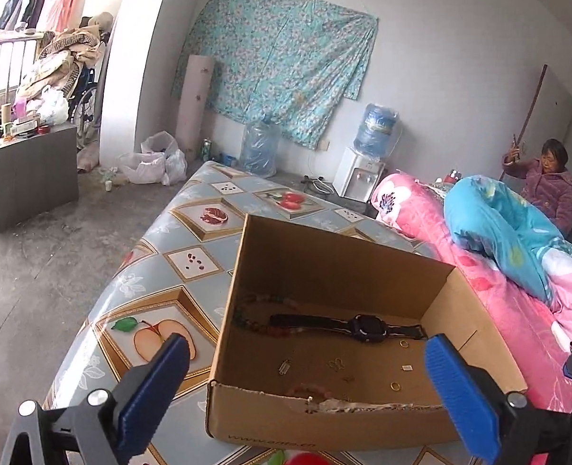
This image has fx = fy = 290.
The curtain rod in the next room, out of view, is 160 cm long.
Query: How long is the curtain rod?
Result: The curtain rod is 160 cm long.
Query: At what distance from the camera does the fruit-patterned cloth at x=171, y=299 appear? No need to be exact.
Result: 33 cm.
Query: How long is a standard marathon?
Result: About 42.2 kilometres
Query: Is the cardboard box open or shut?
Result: The cardboard box is open.
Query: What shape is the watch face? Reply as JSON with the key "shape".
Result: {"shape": "round"}
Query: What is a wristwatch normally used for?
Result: Telling the time
